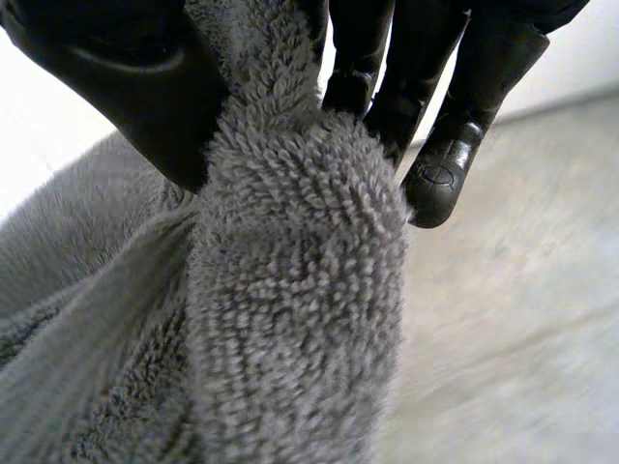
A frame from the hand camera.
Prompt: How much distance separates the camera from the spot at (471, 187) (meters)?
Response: Looks like 0.821 m.

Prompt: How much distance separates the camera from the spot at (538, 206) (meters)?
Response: Looks like 0.761 m.

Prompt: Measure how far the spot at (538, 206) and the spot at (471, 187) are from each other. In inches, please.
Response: The distance is about 5.2 in.

